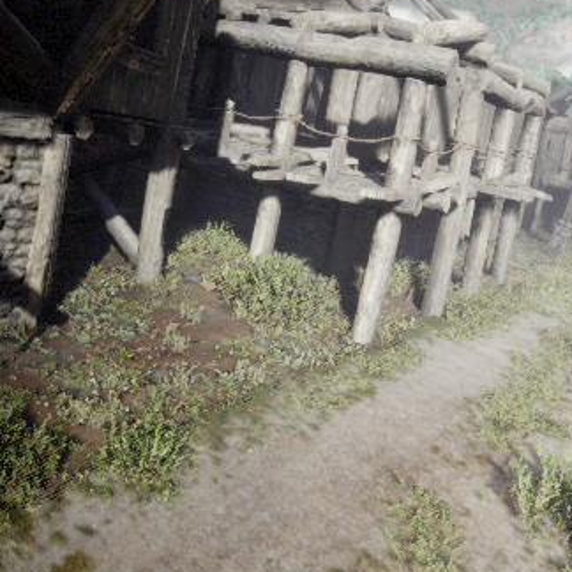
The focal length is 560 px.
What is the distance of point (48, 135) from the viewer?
682 centimetres

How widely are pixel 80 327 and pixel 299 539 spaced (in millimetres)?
4219

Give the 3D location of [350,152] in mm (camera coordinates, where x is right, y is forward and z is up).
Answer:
(1371, 11544, 2844)

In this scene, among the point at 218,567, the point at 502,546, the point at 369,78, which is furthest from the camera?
the point at 369,78

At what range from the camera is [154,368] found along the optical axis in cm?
758

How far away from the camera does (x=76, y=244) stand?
10.6 metres

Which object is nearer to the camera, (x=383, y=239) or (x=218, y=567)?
(x=218, y=567)

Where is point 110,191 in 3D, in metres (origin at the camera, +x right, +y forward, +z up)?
(-3.91, 12.67, 2.19)

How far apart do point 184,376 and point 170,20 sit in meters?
5.02

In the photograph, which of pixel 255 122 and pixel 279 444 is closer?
pixel 279 444

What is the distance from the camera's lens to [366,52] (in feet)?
29.1

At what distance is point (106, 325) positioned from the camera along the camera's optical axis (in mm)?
8256

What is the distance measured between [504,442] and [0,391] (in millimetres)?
5907

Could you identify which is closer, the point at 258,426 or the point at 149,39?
the point at 258,426

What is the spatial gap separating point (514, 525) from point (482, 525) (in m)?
0.35

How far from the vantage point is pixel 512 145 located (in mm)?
20329

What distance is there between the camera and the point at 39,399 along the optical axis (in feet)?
21.6

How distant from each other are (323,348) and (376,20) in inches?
272

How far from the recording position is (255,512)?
5434mm

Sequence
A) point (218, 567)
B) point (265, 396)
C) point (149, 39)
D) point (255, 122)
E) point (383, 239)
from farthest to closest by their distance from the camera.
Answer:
1. point (255, 122)
2. point (383, 239)
3. point (149, 39)
4. point (265, 396)
5. point (218, 567)

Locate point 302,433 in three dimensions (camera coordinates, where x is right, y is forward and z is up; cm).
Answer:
(21, 667, -159)

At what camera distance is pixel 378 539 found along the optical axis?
548cm

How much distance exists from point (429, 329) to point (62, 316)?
6.13m
